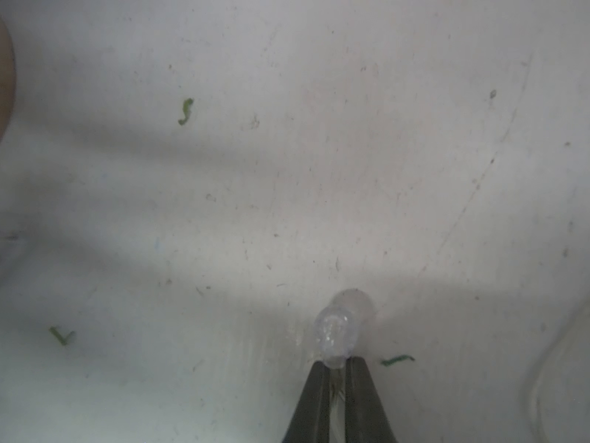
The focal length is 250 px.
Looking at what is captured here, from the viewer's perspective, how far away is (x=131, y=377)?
0.121 meters

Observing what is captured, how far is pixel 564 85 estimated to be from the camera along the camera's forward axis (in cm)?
8.0

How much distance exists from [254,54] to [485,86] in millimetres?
98

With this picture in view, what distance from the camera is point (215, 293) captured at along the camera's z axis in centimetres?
11.3

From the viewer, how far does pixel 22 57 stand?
0.162 m

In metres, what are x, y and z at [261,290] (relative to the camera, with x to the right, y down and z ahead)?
(-0.013, 0.028, 0.107)

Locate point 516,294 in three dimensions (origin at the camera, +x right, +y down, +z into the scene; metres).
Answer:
(0.077, 0.024, 0.079)

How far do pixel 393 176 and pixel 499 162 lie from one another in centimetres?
3.7

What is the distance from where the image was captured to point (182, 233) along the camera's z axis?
4.74 inches

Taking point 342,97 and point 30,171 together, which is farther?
point 30,171

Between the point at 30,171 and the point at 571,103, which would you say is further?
the point at 30,171

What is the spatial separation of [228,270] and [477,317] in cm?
9.9

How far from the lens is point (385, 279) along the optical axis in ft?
0.304

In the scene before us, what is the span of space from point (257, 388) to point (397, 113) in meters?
0.120

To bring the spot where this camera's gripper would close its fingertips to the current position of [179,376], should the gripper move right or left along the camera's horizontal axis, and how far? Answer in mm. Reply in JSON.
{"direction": "left", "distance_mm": 64}

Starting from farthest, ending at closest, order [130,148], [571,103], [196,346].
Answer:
[130,148] → [196,346] → [571,103]

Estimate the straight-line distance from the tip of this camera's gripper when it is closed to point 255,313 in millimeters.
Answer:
36

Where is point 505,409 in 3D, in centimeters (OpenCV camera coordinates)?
(7.2, 6.0, 7.8)

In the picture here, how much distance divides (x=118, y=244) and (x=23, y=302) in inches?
2.76

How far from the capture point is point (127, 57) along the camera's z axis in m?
0.140

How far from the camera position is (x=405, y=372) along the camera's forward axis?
0.087 meters

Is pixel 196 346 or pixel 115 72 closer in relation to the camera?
pixel 196 346

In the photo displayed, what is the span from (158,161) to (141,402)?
0.347 ft

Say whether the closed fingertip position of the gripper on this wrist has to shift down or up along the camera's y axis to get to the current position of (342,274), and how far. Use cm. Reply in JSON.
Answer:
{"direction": "up", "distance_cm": 3.3}

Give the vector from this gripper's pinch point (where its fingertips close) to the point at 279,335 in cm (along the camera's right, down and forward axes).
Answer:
(-1.9, -0.8, 1.0)

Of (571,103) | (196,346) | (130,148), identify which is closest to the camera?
(571,103)

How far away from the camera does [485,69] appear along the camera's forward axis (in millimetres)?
88
